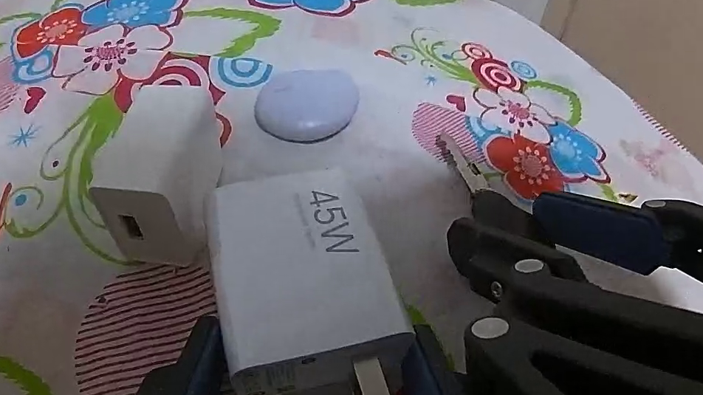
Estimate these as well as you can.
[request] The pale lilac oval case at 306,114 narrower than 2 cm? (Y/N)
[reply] N
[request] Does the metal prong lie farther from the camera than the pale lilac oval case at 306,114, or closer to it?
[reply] Closer
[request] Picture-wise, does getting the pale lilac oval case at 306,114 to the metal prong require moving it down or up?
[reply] Down
